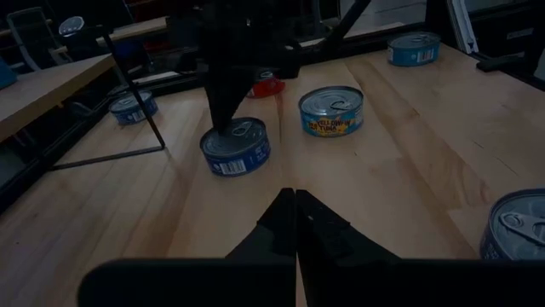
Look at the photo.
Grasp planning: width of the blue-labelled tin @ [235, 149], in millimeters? 75
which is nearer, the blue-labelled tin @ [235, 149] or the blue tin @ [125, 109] blue-labelled tin
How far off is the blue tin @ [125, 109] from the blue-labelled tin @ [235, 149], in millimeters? 303
